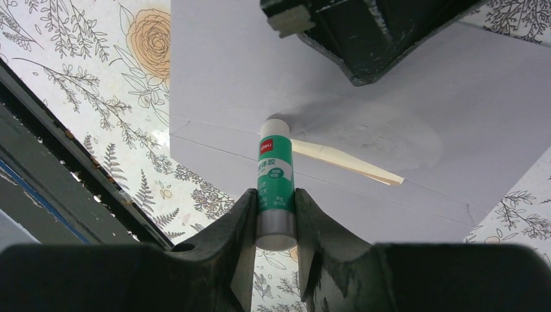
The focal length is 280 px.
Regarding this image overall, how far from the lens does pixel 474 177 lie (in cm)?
17.0

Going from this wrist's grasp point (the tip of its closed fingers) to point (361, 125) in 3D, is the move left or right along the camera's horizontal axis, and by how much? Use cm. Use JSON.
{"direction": "right", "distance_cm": 5.1}

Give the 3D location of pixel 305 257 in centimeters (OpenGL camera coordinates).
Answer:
(1.0, -3.4, -9.7)

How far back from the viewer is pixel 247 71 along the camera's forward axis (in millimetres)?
165

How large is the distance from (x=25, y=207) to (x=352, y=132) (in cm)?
31.8

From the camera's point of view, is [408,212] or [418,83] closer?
[418,83]

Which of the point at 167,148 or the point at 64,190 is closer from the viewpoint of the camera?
the point at 167,148

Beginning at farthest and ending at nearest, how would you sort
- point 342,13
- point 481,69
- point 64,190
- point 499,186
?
point 64,190 > point 499,186 > point 481,69 > point 342,13

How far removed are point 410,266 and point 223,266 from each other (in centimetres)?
4.2

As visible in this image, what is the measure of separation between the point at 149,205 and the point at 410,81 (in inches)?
8.66

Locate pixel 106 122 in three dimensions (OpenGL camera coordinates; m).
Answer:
(-0.127, 0.027, -0.206)

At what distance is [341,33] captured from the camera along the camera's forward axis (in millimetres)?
107

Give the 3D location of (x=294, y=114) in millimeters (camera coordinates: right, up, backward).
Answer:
(10, 28, -173)

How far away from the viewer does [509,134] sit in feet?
0.504

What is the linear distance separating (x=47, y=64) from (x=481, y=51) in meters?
0.264

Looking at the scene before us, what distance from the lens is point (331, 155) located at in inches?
7.16

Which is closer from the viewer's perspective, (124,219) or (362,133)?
(362,133)

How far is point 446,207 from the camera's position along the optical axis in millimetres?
185

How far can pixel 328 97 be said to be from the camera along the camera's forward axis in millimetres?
163

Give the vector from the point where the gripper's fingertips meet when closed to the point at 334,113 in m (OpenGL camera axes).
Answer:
(0.035, 0.046, -0.018)

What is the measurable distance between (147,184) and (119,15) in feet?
0.412

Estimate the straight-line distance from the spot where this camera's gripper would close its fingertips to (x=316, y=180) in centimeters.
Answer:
5.3

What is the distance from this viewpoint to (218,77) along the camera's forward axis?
17.0 centimetres

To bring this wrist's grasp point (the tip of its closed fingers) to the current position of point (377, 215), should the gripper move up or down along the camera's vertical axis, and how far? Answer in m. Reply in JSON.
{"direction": "down", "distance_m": 0.022}

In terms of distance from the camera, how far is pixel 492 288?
30mm

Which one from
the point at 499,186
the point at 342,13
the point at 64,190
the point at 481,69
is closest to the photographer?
the point at 342,13

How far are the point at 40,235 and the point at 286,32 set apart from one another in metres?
0.360
